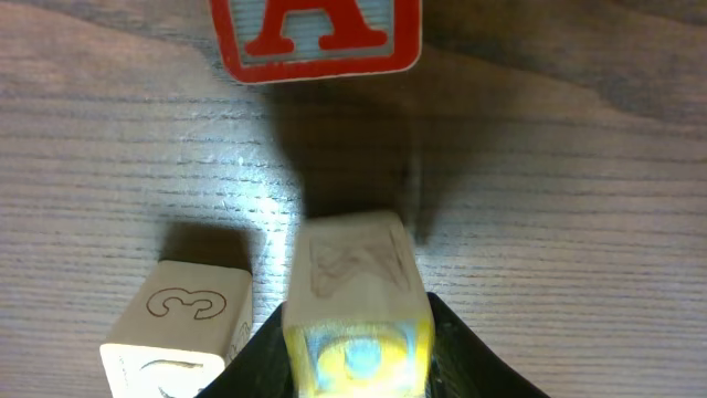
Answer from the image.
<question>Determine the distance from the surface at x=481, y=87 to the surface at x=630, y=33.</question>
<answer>approximately 1.3 in</answer>
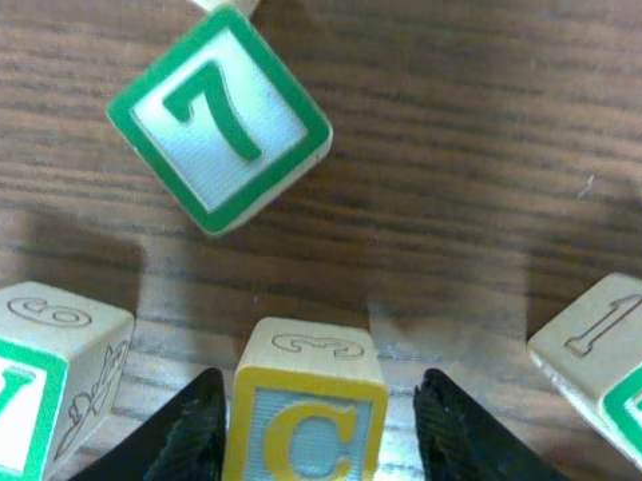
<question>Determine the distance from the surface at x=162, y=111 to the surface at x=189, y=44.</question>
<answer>approximately 0.5 in</answer>
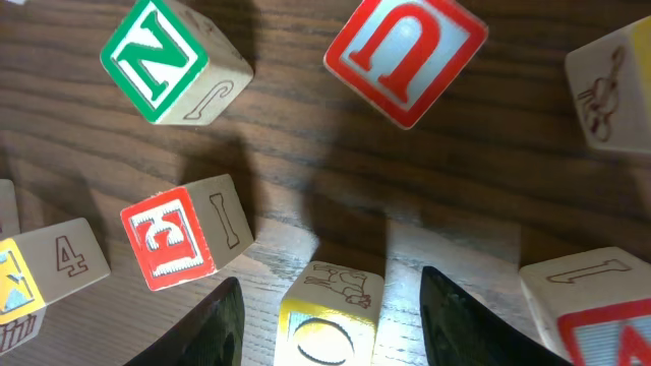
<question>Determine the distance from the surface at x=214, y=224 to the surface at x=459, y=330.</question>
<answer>approximately 3.1 in</answer>
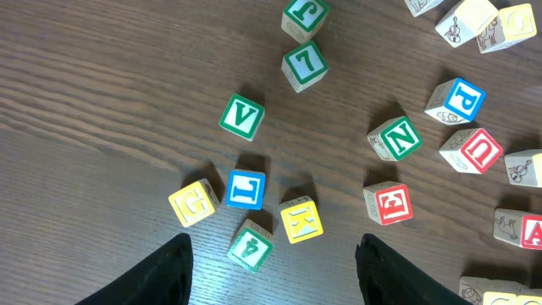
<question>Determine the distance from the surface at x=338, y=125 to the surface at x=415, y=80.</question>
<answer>approximately 3.5 in</answer>
